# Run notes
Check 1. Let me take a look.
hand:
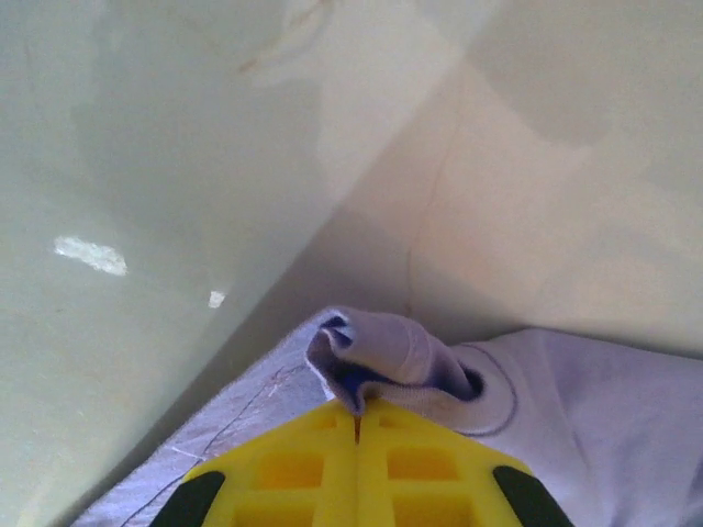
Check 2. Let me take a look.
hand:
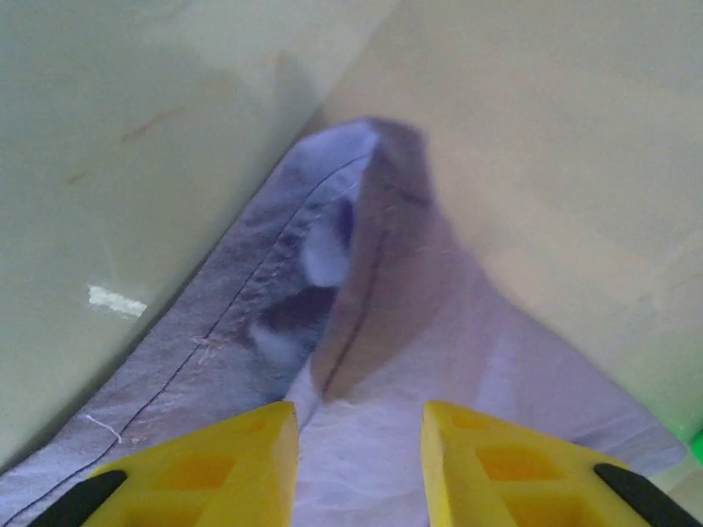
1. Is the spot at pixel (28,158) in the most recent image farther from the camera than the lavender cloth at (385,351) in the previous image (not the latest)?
no
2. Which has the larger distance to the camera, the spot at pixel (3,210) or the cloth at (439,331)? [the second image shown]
cloth at (439,331)
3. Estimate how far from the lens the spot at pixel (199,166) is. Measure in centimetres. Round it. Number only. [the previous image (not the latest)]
9
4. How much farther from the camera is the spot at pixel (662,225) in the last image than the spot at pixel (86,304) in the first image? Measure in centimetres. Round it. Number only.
10
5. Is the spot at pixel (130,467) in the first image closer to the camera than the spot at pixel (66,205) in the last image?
no
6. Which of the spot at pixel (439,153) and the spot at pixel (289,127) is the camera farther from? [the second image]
spot at pixel (439,153)
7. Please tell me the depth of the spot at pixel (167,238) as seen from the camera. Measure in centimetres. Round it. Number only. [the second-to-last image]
10
